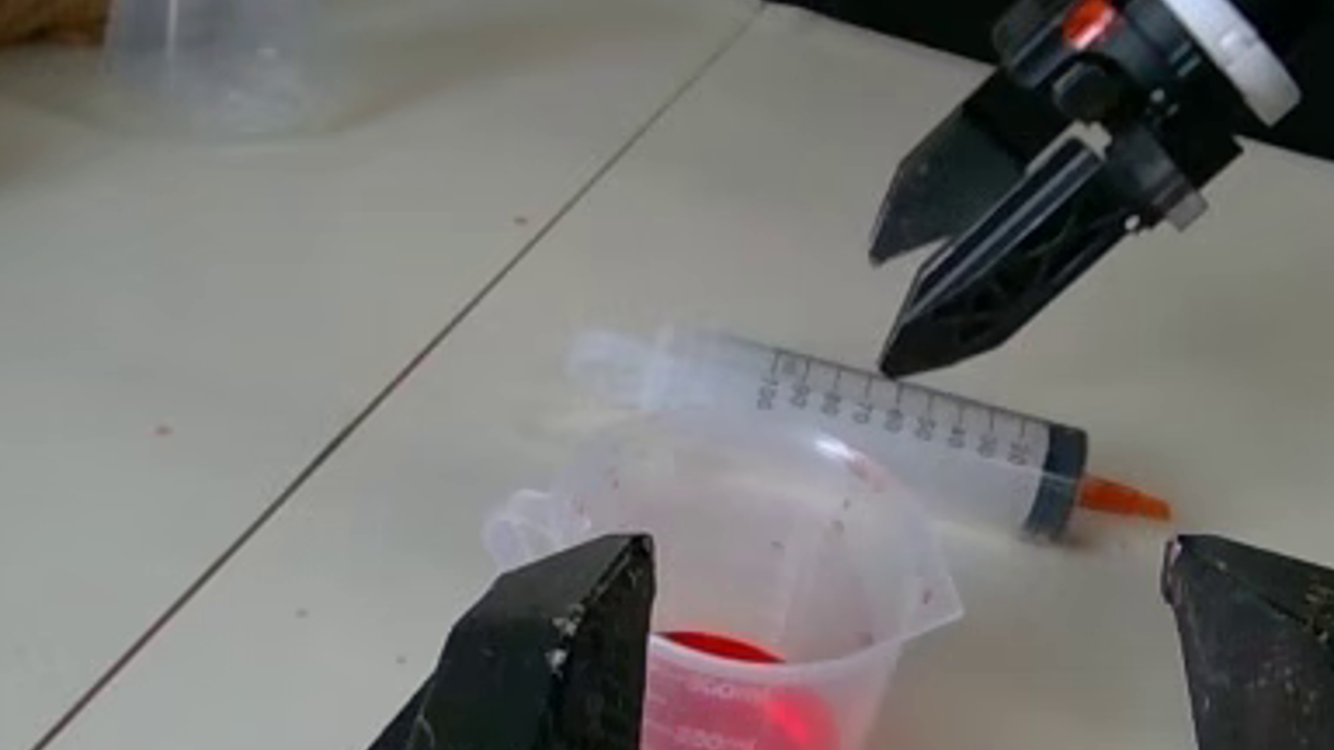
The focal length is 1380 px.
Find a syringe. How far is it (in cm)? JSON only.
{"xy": [981, 463], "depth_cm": 40.8}
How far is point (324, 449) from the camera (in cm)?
39.0
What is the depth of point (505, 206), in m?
0.53
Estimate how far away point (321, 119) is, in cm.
55.2
